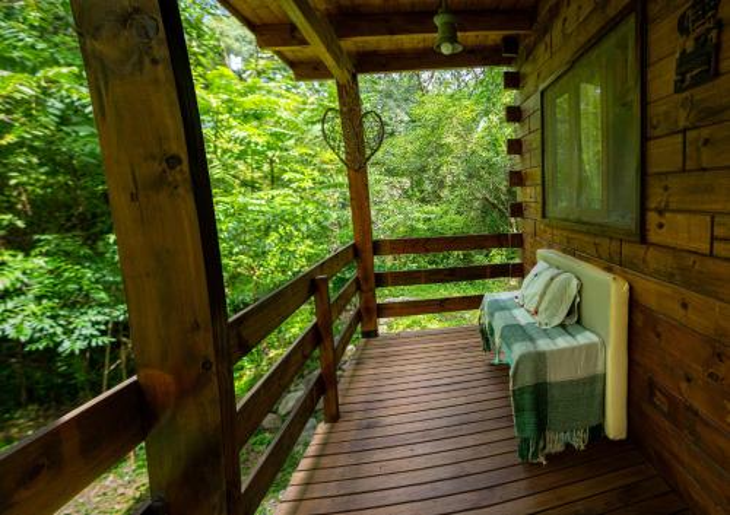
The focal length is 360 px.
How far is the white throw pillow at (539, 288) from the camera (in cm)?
234.8
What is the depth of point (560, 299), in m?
2.123
